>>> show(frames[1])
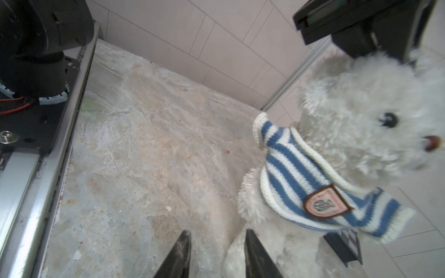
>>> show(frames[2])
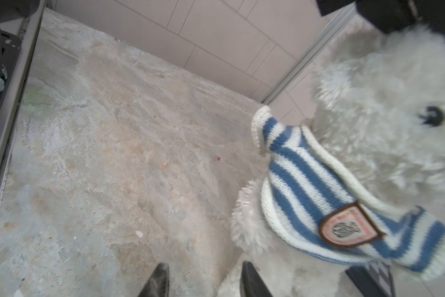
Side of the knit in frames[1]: right.
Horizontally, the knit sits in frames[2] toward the right.
